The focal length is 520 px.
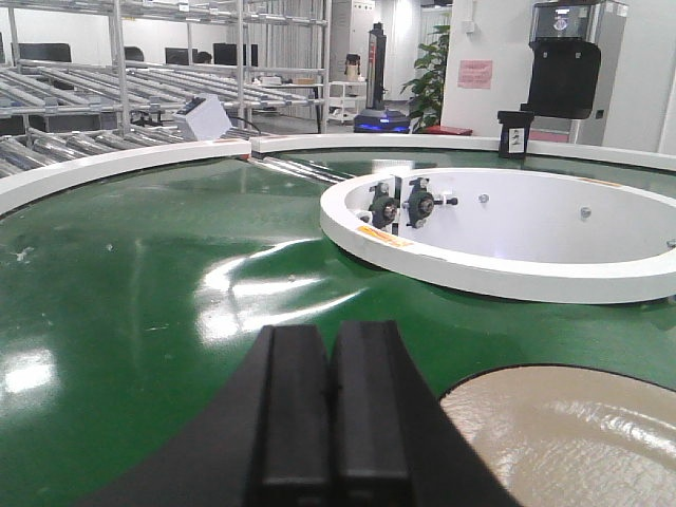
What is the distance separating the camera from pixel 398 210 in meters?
1.03

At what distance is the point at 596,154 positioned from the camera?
1476 mm

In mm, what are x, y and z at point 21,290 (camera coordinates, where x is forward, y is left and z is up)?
(549, 318, -64)

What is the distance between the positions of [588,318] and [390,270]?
216mm

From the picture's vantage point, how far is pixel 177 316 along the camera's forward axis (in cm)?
51.3

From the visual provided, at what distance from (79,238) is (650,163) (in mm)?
1386

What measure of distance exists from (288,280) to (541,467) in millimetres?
349

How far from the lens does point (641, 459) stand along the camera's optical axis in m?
0.32

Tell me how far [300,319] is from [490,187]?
2.334ft

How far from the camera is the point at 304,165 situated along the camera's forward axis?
1.27m

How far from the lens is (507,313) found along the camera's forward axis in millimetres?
544

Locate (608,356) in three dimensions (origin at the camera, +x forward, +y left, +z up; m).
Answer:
(0.470, -0.251, -0.113)

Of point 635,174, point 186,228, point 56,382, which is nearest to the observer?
point 56,382

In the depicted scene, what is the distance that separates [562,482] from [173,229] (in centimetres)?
60.0

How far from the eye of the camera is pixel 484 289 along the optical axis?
571 mm

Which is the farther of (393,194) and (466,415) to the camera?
(393,194)

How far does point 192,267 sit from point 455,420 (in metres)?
0.40

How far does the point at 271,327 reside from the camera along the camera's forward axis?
11.6 cm

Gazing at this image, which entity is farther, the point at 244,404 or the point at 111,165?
the point at 111,165

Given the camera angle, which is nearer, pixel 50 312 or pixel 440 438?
pixel 440 438

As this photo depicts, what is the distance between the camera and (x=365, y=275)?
62.7 centimetres

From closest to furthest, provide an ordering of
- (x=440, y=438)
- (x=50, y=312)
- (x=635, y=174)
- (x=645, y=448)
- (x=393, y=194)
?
(x=440, y=438) → (x=645, y=448) → (x=50, y=312) → (x=393, y=194) → (x=635, y=174)

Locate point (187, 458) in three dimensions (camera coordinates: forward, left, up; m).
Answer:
(0.076, 0.020, -0.033)
